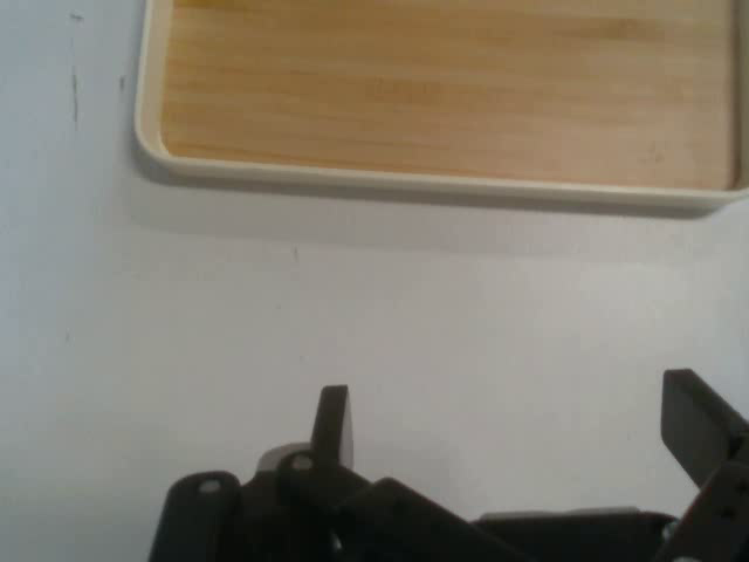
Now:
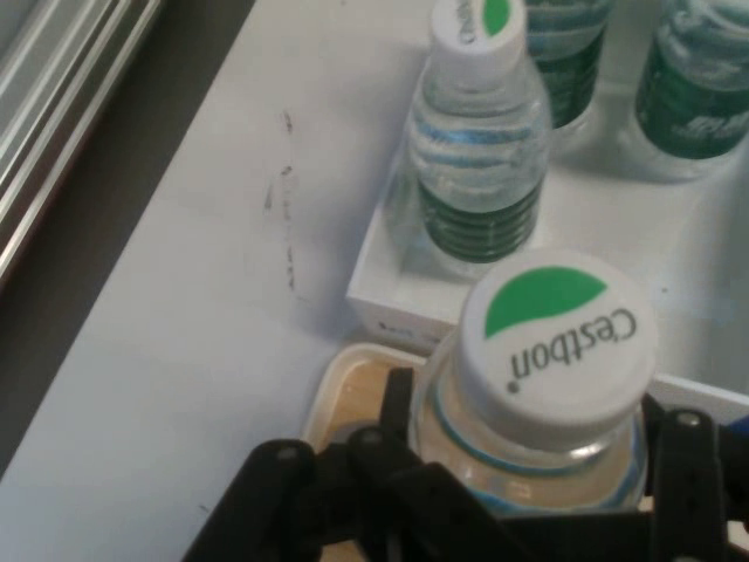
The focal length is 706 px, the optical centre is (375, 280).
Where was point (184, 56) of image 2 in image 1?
out of view
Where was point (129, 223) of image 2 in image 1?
out of view
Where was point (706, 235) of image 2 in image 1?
out of view
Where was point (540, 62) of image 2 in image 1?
out of view
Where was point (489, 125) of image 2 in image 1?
out of view
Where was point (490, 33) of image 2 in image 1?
out of view
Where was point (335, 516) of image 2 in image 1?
moved
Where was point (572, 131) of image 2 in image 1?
out of view
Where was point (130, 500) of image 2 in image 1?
out of view
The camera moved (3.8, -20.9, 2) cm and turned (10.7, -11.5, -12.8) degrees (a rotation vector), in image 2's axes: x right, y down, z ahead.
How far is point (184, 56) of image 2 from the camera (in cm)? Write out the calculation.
In image 1: out of view, so can't triangulate
Depth ≈ 47.9 cm
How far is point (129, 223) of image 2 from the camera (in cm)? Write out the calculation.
In image 1: out of view, so can't triangulate
Depth ≈ 44.4 cm
